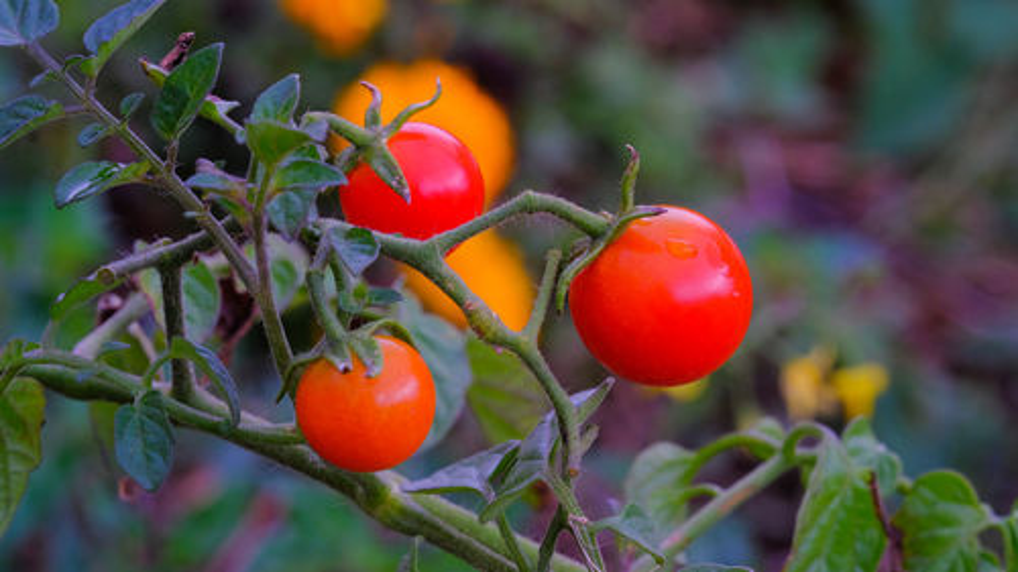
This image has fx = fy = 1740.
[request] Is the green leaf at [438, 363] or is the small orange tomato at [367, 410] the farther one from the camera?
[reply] the green leaf
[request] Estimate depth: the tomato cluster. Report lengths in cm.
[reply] about 25.9 cm
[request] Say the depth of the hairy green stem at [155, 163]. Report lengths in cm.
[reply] about 24.4 cm
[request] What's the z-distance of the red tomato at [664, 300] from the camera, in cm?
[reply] about 26.0 cm
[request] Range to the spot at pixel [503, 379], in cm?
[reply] about 34.9 cm
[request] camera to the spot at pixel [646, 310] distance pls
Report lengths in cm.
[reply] about 25.9 cm
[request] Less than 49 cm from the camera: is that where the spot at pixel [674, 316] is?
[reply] yes
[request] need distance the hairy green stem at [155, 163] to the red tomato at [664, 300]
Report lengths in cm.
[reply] about 7.7 cm
